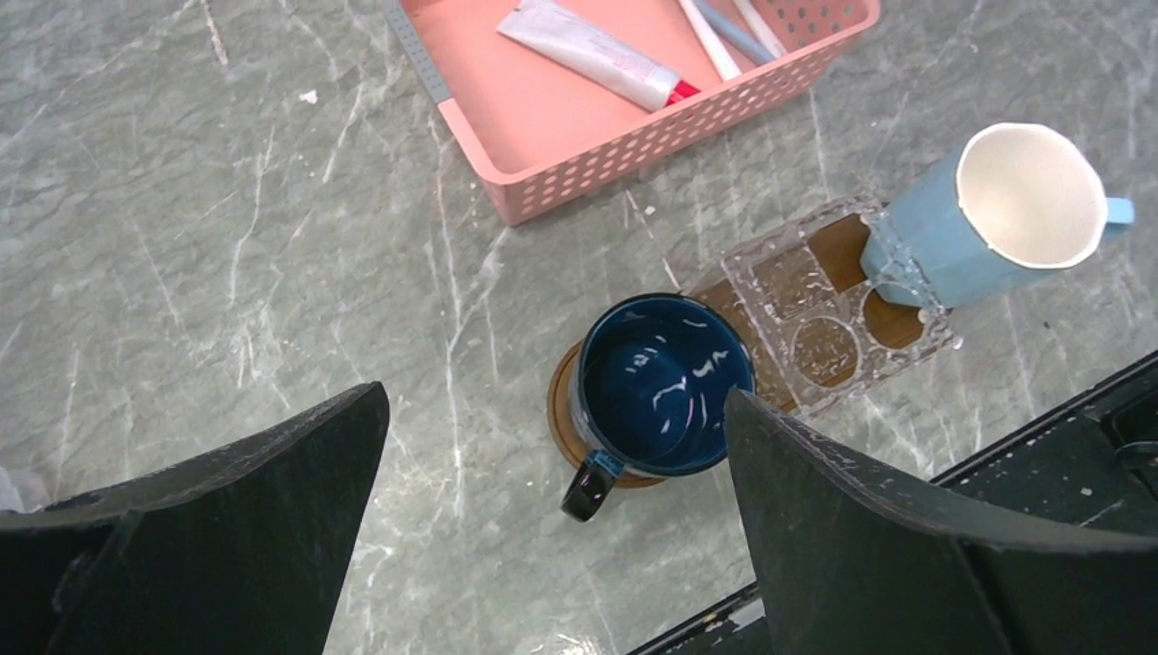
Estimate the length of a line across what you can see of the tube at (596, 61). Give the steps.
Physical span: about 3.2 cm
Endpoints: (588, 77), (610, 36)
Apparent span = sqrt((610 - 588)^2 + (77 - 36)^2) = 47 px
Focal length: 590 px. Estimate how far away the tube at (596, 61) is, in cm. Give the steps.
Depth = focal length * physical span / apparent span = 590 * 3.2 / 47 = 40.2 cm
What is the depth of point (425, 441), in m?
0.38
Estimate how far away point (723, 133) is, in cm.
45.1
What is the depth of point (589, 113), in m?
0.44
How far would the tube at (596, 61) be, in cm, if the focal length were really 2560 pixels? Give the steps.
Depth = focal length * physical span / apparent span = 2560 * 3.2 / 47 = 174.3 cm
